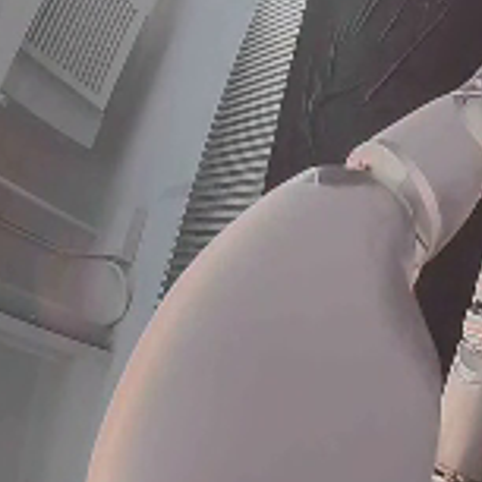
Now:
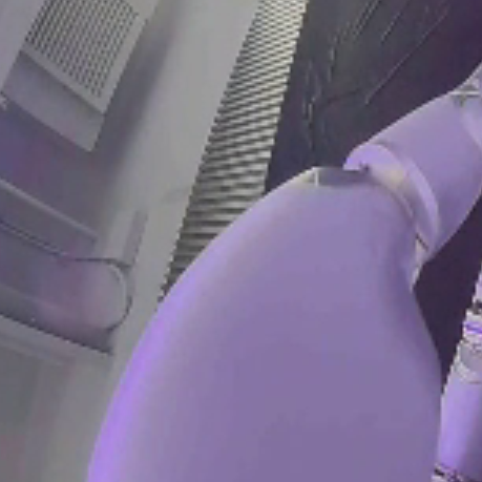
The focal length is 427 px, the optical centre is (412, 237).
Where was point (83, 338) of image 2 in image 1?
[83, 335]
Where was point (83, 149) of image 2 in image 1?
[83, 146]
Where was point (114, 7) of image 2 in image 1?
[114, 4]
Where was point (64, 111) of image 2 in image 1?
[64, 108]
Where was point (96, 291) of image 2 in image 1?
[95, 288]
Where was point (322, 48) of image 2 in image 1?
[322, 46]
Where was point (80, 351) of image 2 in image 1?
[80, 348]
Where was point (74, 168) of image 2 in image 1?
[73, 165]
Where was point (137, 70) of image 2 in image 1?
[136, 67]
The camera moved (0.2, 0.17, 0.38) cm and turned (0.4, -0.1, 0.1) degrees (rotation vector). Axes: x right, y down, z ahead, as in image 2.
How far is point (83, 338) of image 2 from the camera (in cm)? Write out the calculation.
Same point in image 1: (83, 335)
Lens distortion: too large to triangulate
Estimated depth ~ 143.7 cm
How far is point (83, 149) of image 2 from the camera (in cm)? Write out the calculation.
Same point in image 1: (83, 146)
Lens distortion: too large to triangulate
Estimated depth ~ 156.9 cm
